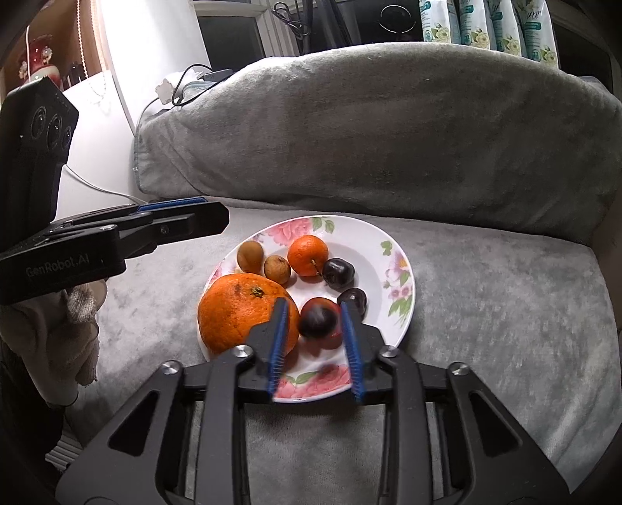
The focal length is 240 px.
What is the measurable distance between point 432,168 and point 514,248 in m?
0.124

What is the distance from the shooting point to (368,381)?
67mm

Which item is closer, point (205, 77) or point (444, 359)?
point (444, 359)

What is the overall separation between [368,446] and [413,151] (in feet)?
0.827

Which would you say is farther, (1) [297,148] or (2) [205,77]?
(2) [205,77]

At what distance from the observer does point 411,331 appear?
0.161 meters

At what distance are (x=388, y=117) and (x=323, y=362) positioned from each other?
0.219 metres

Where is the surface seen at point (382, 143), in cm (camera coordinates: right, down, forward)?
(7.1, -10.3, 22.0)

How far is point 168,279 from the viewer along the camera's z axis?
10.76 inches

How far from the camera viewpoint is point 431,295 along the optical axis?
179 millimetres

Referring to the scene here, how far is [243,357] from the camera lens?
7.3cm

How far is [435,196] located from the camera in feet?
0.772

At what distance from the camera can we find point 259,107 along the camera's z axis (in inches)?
9.45

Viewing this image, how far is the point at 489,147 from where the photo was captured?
0.561 feet

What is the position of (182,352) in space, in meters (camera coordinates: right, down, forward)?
(-0.122, 0.101, 0.185)

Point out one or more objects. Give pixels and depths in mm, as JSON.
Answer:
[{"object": "dark cherry", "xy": [338, 273], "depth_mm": 193}, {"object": "dark red plum-like fruit", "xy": [319, 319], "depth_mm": 146}]

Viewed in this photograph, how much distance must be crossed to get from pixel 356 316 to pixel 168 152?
468mm

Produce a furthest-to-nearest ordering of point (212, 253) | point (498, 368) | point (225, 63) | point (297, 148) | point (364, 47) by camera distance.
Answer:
point (225, 63) > point (212, 253) > point (297, 148) > point (364, 47) > point (498, 368)
